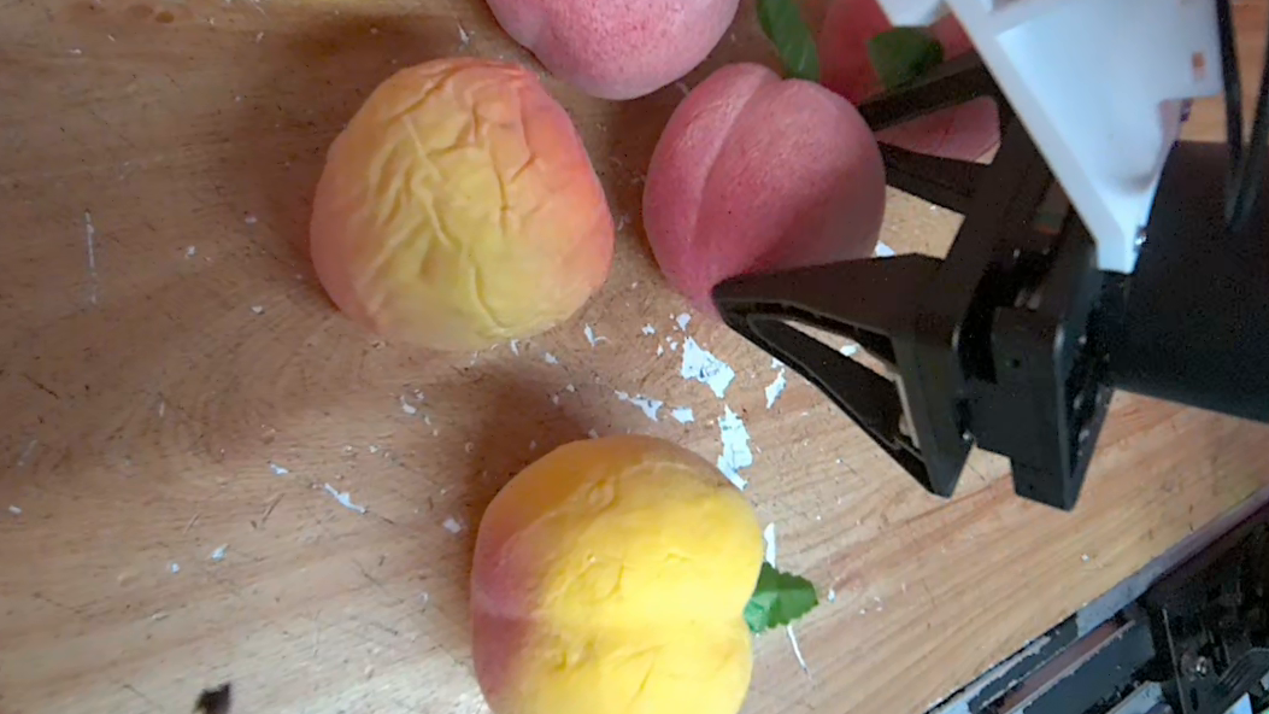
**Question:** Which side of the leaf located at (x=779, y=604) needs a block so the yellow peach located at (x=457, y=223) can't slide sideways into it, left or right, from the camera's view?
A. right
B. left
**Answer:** B

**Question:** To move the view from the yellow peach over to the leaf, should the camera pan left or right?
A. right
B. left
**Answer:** A

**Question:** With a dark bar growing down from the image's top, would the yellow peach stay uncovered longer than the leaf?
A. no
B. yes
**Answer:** A

